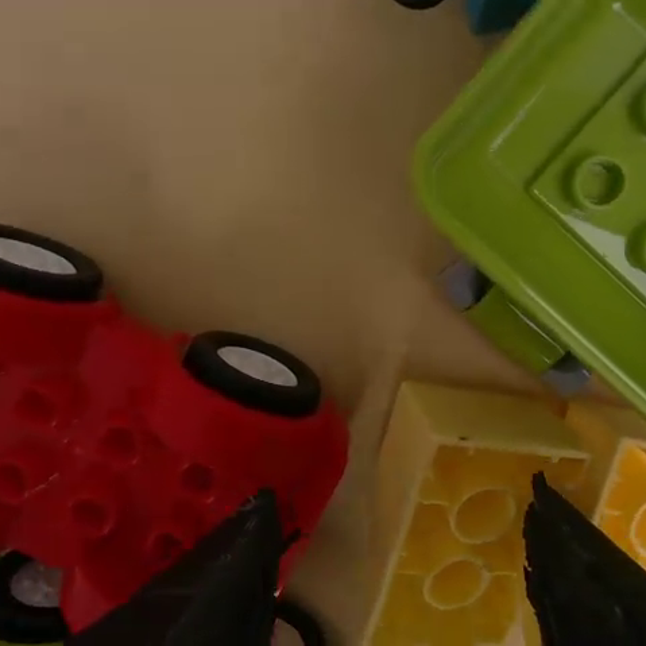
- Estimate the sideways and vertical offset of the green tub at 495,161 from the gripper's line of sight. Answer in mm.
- Right by 16 mm / up by 59 mm
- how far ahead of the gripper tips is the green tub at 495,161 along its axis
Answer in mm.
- 21 mm
